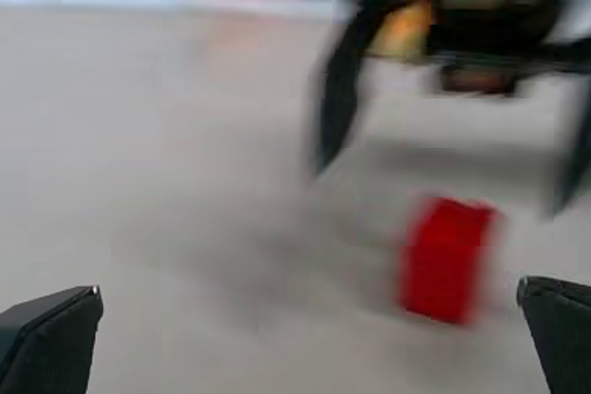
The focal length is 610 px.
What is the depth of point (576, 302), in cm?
8.6
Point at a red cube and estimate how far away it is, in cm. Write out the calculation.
Pixel: (448, 236)
Opposite edges: (431, 317), (456, 201)
Apparent size = sqrt((456 - 431)^2 + (317 - 201)^2) = 119 px
True size ≈ 4.5 cm
Distance = focal length * true size / apparent size = 610 * 4.5 / 119 = 23.1 cm
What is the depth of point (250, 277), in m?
0.265
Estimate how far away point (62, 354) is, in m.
0.083
